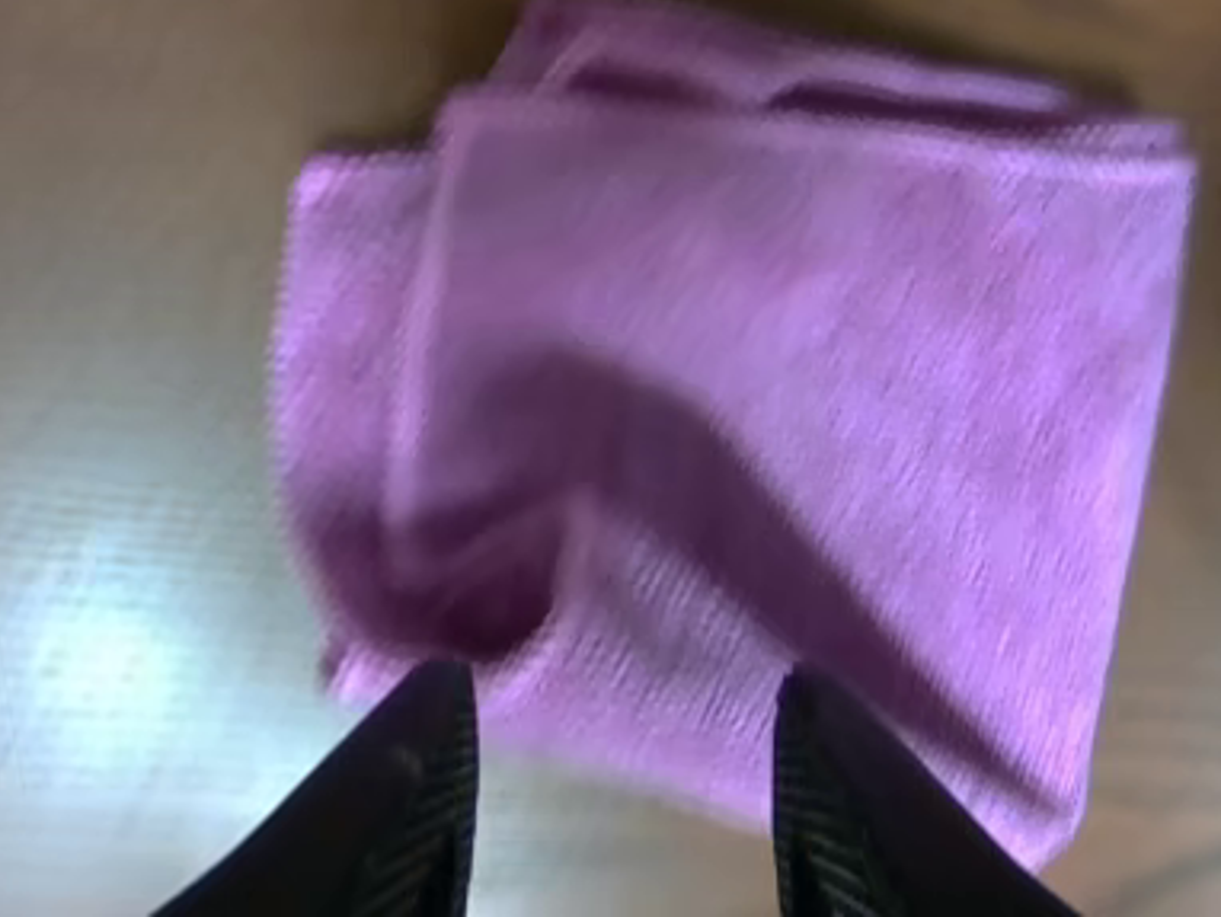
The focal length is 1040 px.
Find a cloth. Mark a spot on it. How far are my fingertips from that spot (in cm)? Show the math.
Where the fingertips would meet: pixel (604, 711), depth ≈ 9.5 cm
Cloth: pixel (800, 375), depth ≈ 19.5 cm
Ahead = object depth - fingertip depth = 19.5 - 9.5 = 10.0 cm
Right of the fingertips ≈ 3.6 cm
Down from the fingertips ≈ -2.8 cm
Straight-line distance = √(ahead² + right² + down²) = √(10.0² + 3.6² + (-2.8)²) = 11.0 cm
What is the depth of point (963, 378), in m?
0.20
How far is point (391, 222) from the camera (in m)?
0.18
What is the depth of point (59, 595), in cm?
18.0
